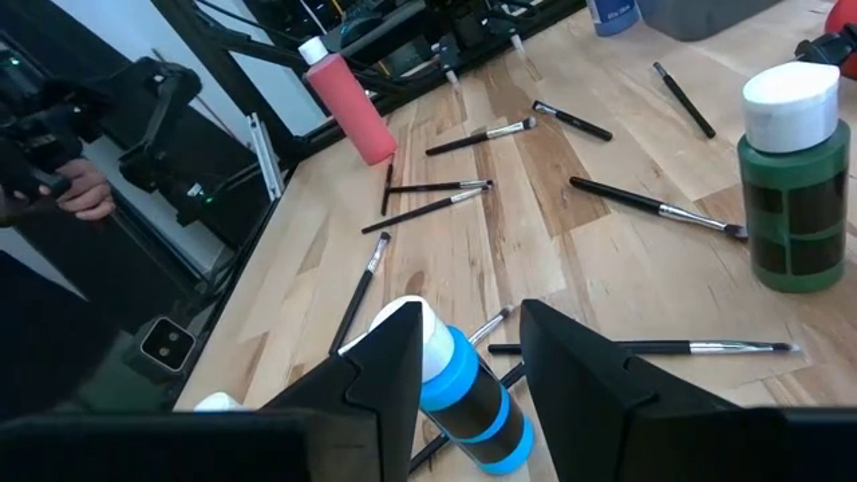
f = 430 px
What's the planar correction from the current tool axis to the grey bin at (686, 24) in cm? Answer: 22.1 centimeters right and 10.4 centimeters up
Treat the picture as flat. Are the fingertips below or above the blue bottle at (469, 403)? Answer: above
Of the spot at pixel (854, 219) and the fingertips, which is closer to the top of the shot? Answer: the spot at pixel (854, 219)
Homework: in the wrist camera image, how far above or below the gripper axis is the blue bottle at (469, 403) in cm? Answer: 6.6 centimeters down
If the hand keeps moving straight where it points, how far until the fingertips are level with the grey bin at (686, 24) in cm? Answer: 35.2 centimeters
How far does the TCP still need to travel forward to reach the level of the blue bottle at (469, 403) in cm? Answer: 4.3 centimeters
